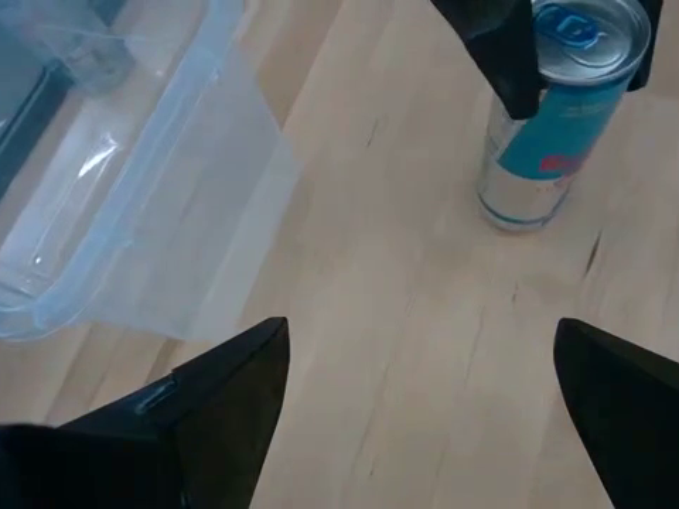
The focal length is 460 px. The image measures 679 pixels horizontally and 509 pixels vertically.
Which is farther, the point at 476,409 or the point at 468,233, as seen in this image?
the point at 468,233

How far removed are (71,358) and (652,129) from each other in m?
0.429

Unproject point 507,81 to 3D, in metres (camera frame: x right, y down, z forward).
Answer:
(0.061, -0.063, 0.163)

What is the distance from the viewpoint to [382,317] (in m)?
0.286

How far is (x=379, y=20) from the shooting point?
1.246 ft

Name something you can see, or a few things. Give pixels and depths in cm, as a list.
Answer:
- can (552, 127): 18.2 cm

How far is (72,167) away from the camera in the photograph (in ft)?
1.333

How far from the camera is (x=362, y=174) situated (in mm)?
329

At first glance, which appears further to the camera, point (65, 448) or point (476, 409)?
point (476, 409)

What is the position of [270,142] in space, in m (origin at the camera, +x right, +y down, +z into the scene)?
(-0.048, -0.080, 0.329)

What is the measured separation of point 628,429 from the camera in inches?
2.89

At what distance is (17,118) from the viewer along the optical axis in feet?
1.386

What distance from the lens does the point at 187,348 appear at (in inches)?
12.35

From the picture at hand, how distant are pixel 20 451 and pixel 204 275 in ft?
0.913

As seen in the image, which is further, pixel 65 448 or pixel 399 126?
pixel 399 126

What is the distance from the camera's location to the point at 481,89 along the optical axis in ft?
1.079

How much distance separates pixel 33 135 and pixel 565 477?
0.493m

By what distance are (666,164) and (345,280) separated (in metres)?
0.216
